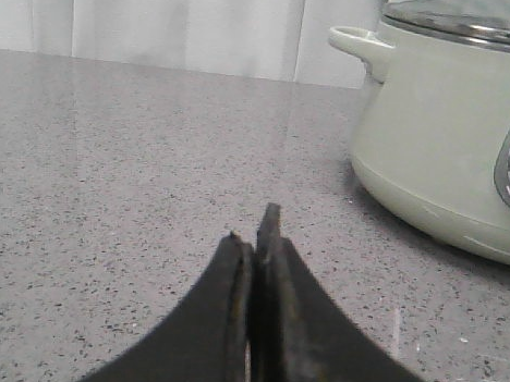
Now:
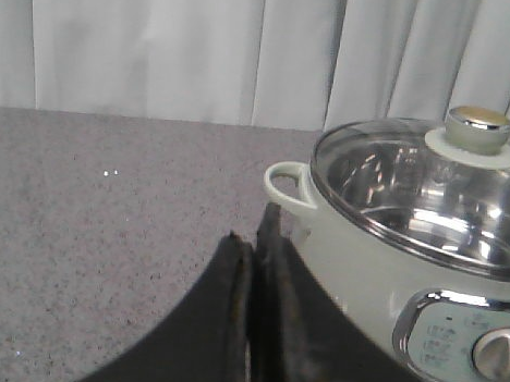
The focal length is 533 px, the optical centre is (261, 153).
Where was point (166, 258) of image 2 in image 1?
[210, 156]
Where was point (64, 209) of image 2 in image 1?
[100, 117]
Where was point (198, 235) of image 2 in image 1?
[244, 144]
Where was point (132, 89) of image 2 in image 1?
[171, 37]
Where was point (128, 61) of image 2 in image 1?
[168, 6]
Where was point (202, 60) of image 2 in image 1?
[245, 6]
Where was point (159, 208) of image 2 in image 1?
[201, 124]
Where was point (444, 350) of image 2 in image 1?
out of view
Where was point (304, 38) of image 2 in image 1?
out of view
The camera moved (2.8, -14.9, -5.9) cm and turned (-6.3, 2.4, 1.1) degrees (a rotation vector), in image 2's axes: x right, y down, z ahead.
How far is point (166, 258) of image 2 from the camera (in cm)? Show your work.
Match in image 1: (210, 156)
Lens distortion: small
Corrected for the turn = (210, 156) rotated by (6.3, -2.4, -1.1) degrees = (187, 98)
Shift in y = 98 − 258 = -160 px
Pixels from centre = 98 − 153 = -55 px
Depth = (focal length × move down − pixels from centre × move ahead) ÷ shift = (533 × (-14.9) − (-55) × (-5.9)) ÷ (-160) = (-7941.7 − 324.5) ÷ (-160) = -8266.2 ÷ (-160) = 51.7 cm
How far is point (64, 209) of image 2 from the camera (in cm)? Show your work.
Match in image 1: (100, 117)
Lens distortion: small
Corrected for the turn = (100, 117) rotated by (6.3, -2.4, -1.1) degrees = (72, 60)
Shift in y = 60 − 209 = -149 px
Pixels from centre = 60 − 153 = -93 px
Depth = (focal length × move down − pixels from centre × move ahead) ÷ shift = (533 × (-14.9) − (-93) × (-5.9)) ÷ (-149) = (-7941.7 − 548.7) ÷ (-149) = -8490.4 ÷ (-149) = 57.0 cm
